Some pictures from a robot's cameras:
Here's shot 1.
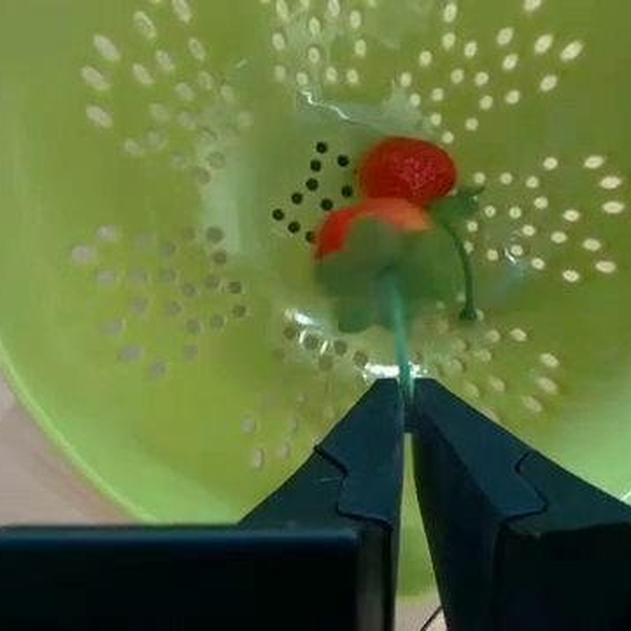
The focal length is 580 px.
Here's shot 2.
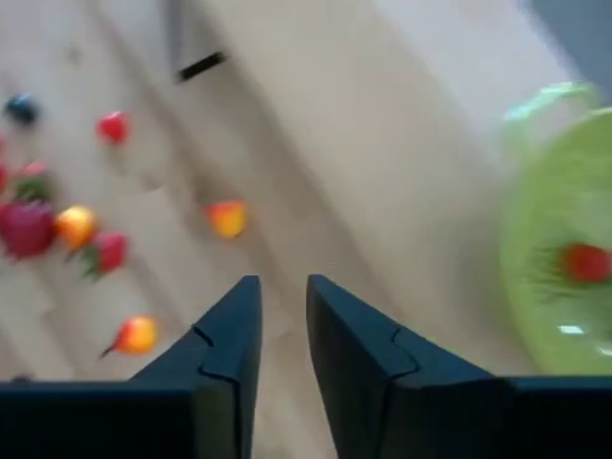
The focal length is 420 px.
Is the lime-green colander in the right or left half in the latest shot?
Right
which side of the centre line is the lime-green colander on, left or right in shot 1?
Left
